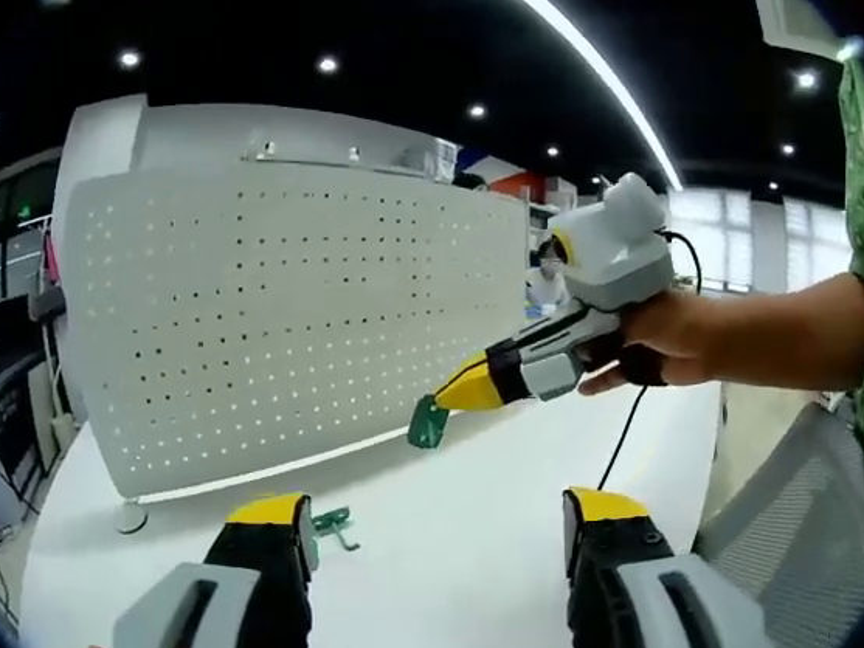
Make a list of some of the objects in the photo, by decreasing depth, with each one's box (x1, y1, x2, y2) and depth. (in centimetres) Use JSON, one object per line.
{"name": "red object", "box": [490, 172, 546, 203], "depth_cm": 425.3}
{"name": "white pegboard", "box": [65, 163, 527, 498], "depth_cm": 31.2}
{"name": "green plastic hook", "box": [312, 507, 360, 552], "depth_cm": 27.7}

